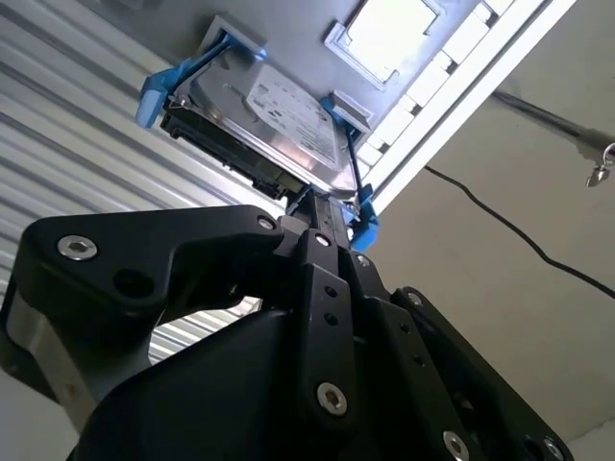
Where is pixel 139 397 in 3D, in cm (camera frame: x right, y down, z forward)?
(-2.5, 2.6, 5.8)

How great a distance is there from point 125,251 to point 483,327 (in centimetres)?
175.8

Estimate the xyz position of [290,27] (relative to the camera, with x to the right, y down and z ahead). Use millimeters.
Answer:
(-11, -144, 271)

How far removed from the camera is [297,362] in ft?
0.229

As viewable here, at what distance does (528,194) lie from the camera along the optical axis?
124.0 cm

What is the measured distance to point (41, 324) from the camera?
71 mm

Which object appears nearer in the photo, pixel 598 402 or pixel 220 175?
pixel 220 175

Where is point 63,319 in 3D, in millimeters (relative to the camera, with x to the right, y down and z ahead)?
(-44, 17, 69)

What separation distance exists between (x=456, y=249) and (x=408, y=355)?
1382mm

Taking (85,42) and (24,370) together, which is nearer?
(24,370)

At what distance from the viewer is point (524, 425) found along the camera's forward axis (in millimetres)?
82

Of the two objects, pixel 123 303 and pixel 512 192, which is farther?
pixel 512 192

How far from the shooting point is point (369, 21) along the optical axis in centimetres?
26.2

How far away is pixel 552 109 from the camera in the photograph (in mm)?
1087

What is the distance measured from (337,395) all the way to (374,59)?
10.28 inches

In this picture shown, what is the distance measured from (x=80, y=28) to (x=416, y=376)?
327 mm

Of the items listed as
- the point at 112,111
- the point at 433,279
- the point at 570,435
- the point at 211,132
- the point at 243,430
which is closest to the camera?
the point at 243,430

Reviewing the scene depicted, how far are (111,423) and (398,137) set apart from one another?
0.308 meters

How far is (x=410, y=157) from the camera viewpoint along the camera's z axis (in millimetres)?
331

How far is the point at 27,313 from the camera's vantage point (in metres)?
0.072

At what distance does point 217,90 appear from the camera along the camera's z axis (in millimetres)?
171

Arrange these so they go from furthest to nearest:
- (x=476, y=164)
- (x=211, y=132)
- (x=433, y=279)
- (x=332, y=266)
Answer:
(x=433, y=279) → (x=476, y=164) → (x=211, y=132) → (x=332, y=266)

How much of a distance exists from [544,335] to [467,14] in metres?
1.761
